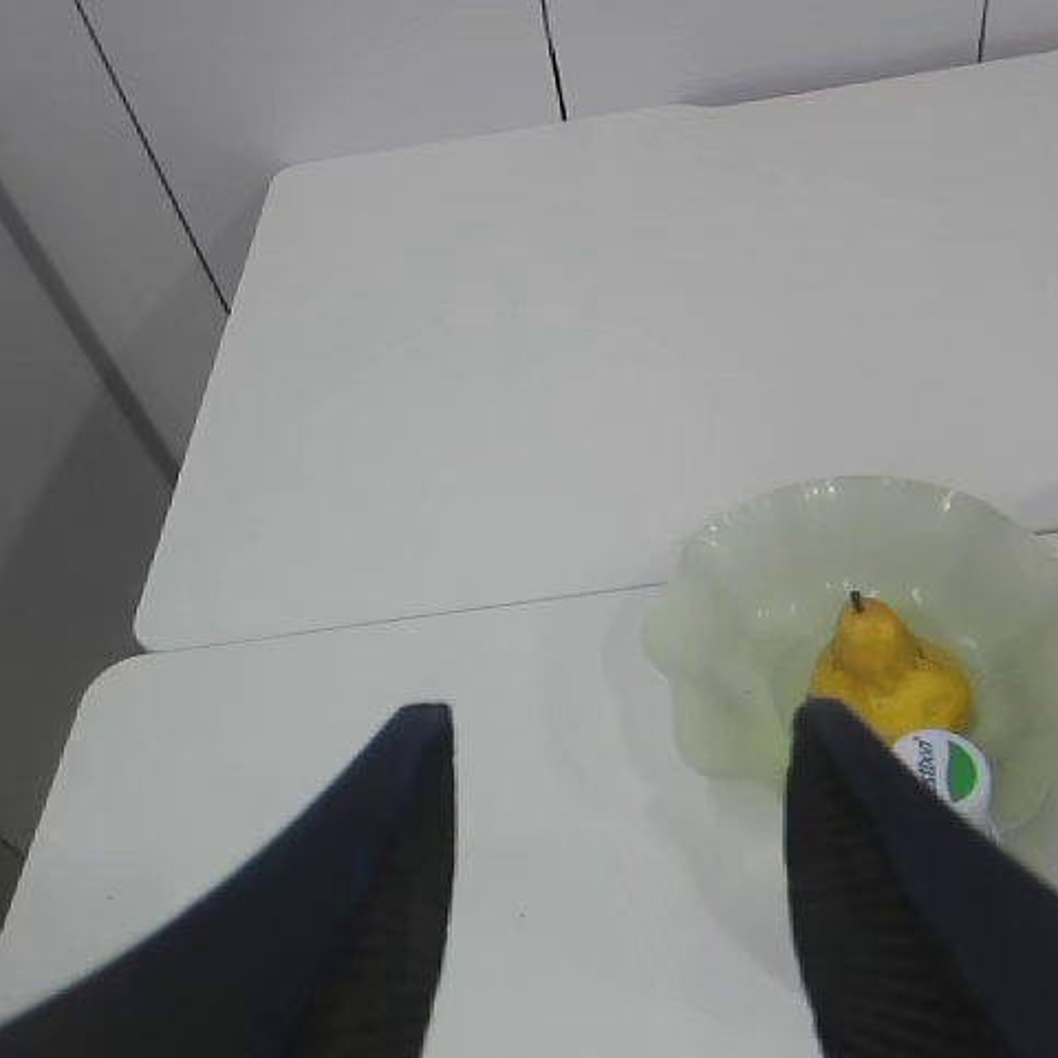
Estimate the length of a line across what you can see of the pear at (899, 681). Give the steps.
Actual size ≈ 7.6 cm
Endpoints: (831, 639), (968, 724)
Size in the image = √((968 − 831)² + (724 − 639)²) = 161 px
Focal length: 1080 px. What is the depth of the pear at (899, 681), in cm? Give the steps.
Depth = focal length × actual size ÷ size in the image = 1080 × 7.6 ÷ 161 = 51.0 cm
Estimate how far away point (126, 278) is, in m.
1.16
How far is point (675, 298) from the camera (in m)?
0.84
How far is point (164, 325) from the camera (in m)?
1.21
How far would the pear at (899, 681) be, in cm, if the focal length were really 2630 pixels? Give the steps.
Depth = focal length × actual size ÷ size in the image = 2630 × 7.6 ÷ 161 = 124.1 cm
